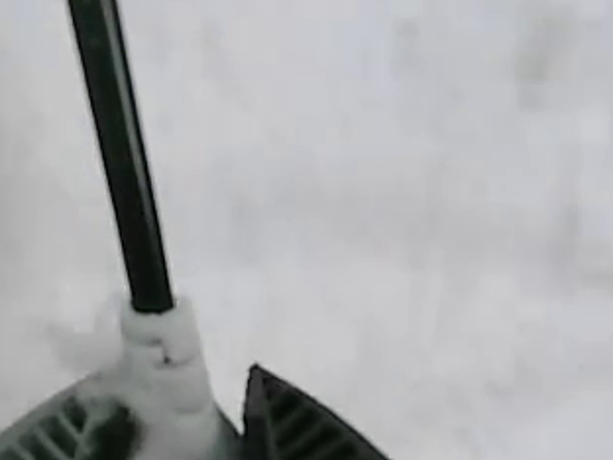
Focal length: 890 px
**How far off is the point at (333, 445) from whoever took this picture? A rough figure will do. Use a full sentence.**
The point at (333, 445) sits 4 inches from the camera.

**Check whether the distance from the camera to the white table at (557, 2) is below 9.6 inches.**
Yes.

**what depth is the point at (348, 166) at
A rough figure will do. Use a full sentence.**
Measured from the camera, the point at (348, 166) is 7 inches away.

